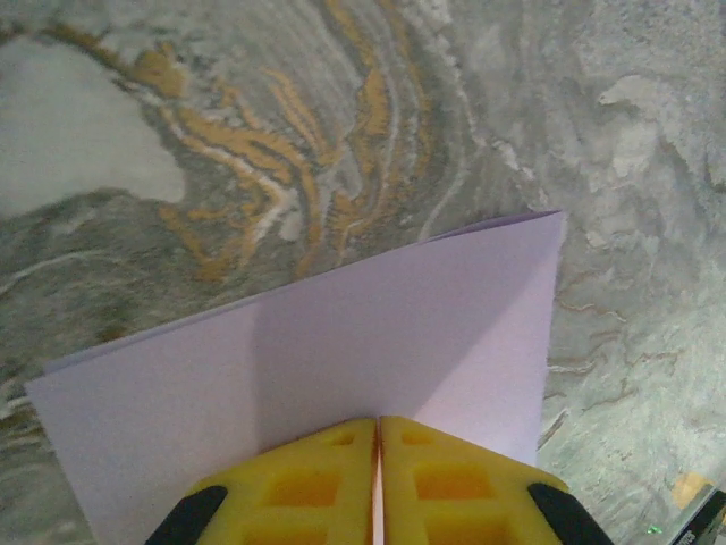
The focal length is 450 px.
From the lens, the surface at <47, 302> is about 5.2 centimetres away.
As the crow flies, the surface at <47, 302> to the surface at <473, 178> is 7.3 centimetres.
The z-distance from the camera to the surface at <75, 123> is 4.9 centimetres.
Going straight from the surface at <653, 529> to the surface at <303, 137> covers 34.8 centimetres.
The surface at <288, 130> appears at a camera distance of 6.3 centimetres.
